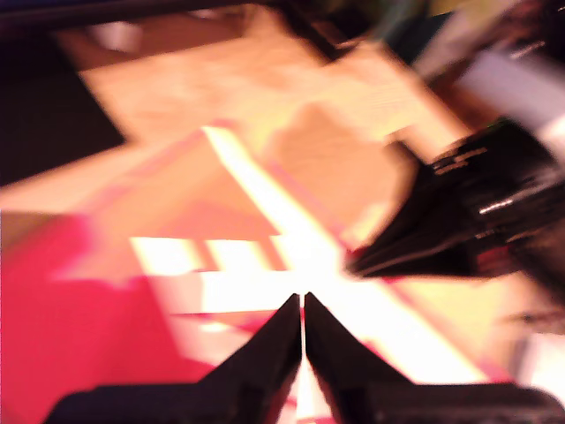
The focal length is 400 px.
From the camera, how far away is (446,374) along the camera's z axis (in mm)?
428

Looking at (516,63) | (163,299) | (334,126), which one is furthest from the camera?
(334,126)

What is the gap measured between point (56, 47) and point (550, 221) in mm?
425

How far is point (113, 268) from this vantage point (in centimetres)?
31.8

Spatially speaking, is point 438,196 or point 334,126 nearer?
point 438,196

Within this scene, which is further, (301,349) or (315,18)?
(315,18)

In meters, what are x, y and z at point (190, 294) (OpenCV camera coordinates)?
(-0.086, 0.063, 0.336)

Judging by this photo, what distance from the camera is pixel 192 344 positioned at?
1.047 ft

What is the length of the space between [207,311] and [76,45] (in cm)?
28.7

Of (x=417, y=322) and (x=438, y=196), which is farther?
(x=417, y=322)

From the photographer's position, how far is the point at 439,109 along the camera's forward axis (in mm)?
660

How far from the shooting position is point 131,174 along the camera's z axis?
1.182 ft

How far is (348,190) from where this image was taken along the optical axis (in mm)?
479

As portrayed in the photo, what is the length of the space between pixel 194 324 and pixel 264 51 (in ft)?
1.190

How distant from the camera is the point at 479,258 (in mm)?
241

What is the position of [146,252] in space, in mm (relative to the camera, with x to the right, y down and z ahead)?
(-122, 27, 335)

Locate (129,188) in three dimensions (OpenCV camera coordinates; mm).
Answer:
(-144, -28, 353)

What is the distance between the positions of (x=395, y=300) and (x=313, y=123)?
0.237m

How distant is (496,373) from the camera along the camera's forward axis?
0.460 m

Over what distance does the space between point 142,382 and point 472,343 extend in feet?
1.187

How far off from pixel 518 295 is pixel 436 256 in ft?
1.181

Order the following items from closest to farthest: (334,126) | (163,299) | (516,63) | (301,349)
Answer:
(301,349)
(516,63)
(163,299)
(334,126)

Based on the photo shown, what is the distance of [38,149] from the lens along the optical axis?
326mm
